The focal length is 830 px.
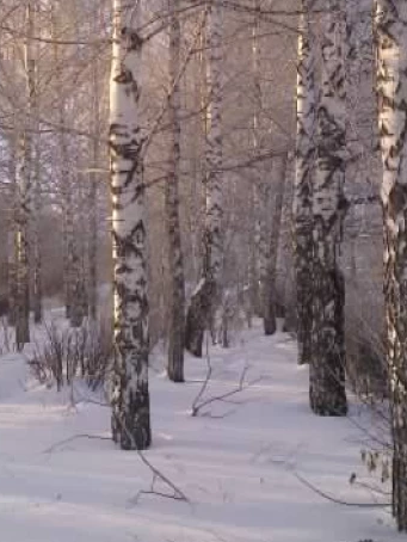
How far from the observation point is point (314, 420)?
681cm

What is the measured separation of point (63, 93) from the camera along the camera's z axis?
28.3ft

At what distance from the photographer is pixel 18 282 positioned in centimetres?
1411

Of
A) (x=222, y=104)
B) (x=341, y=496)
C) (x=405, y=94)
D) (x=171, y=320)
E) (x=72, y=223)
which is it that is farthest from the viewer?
(x=72, y=223)

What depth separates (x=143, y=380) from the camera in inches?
218

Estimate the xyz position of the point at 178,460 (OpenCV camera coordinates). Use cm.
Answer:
(-16, 115, 526)

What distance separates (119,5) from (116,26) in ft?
0.45

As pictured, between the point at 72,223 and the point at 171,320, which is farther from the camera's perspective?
the point at 72,223

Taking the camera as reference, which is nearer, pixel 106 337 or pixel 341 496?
pixel 341 496

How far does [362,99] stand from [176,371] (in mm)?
3424

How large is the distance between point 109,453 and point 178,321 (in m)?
3.34

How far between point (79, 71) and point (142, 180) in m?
1.72

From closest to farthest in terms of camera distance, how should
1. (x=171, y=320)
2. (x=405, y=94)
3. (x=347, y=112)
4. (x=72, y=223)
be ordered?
(x=405, y=94) < (x=347, y=112) < (x=171, y=320) < (x=72, y=223)

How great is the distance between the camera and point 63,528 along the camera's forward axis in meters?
3.94

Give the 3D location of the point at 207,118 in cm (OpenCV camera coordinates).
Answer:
(5, -192, 1045)

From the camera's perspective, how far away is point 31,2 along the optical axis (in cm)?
656

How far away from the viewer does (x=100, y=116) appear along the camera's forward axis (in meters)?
16.9

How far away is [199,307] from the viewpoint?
10786mm

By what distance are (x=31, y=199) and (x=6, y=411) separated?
9154 millimetres

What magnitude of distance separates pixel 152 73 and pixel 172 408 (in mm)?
8710

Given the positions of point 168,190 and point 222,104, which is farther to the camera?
point 222,104

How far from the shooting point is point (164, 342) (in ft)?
39.4

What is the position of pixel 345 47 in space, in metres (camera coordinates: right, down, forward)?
(1.09, -1.71, 6.30)
